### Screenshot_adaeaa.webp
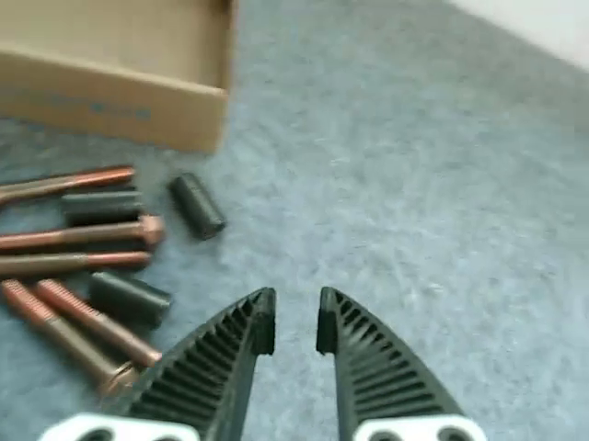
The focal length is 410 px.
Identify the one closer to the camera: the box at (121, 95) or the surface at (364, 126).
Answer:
the box at (121, 95)
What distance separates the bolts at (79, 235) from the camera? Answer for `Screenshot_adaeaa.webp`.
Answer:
0.201 m
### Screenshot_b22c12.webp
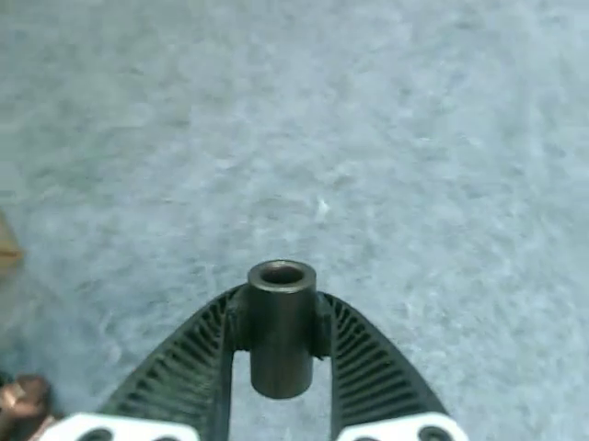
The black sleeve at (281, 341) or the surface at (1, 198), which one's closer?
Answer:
the black sleeve at (281, 341)
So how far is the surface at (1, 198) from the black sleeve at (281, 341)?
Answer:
0.176 m
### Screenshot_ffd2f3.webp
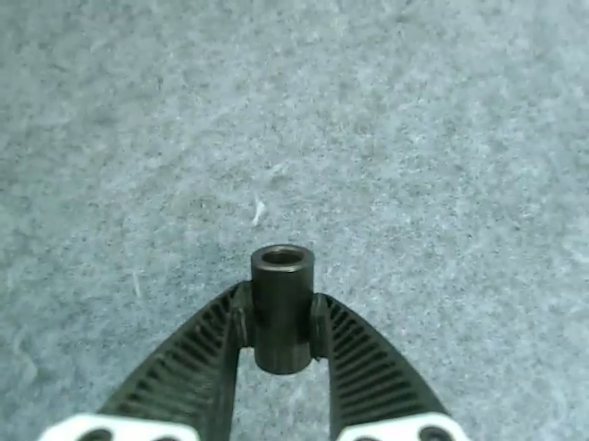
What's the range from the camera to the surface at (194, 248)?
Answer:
0.175 m
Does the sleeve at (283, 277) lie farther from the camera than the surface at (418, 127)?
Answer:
no
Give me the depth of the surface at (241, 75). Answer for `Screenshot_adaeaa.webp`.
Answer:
0.288 m
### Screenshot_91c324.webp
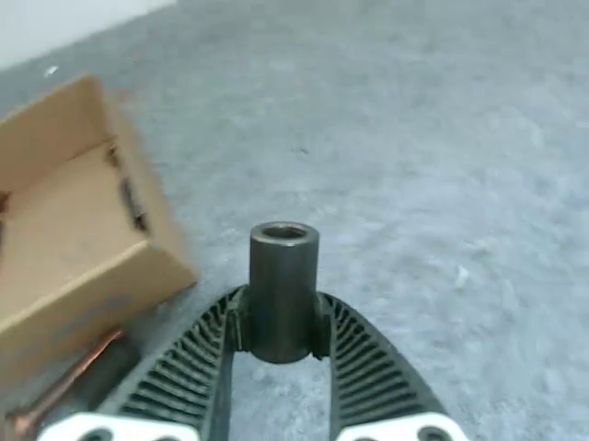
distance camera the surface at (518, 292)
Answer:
0.197 m
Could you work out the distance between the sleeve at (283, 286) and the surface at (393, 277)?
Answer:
0.118 m
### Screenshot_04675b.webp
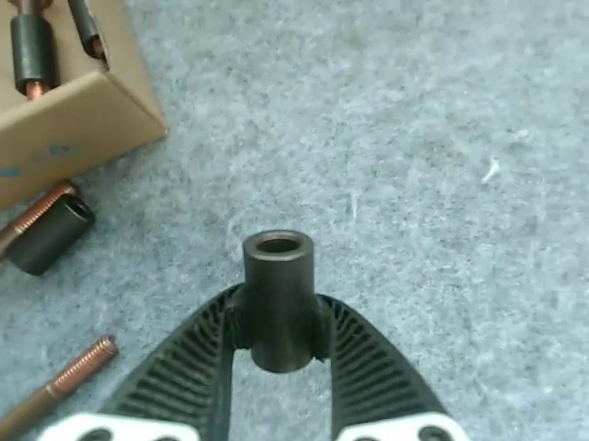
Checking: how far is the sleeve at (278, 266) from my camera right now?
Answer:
0.102 m
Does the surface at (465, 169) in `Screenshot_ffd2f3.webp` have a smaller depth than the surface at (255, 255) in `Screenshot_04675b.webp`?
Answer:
no
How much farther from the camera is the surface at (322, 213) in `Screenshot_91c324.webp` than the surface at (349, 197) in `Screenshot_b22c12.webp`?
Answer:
0.053 m
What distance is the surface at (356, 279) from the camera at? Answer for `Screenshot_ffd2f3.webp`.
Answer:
0.169 m
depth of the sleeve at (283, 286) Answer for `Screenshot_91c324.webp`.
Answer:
0.108 m
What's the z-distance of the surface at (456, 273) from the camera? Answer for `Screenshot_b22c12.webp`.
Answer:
0.178 m
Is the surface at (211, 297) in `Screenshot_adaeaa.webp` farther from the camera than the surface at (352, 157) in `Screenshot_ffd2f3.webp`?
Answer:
yes
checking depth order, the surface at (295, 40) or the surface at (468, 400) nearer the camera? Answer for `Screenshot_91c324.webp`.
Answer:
the surface at (468, 400)
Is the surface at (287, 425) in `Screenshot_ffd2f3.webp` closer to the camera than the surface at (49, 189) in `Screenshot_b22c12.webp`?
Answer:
yes
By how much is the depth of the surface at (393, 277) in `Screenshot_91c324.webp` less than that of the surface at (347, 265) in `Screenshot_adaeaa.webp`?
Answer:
0.034 m
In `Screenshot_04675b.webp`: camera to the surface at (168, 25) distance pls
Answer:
0.204 m
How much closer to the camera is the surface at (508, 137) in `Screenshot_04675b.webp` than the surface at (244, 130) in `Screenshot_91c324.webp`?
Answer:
0.111 m
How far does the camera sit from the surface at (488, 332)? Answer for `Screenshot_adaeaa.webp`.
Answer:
0.259 m
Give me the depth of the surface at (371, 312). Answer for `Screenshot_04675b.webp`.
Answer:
0.170 m
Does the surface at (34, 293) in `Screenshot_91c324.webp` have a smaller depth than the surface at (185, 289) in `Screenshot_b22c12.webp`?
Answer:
no
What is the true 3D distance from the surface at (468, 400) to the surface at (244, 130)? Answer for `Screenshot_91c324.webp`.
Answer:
0.208 m
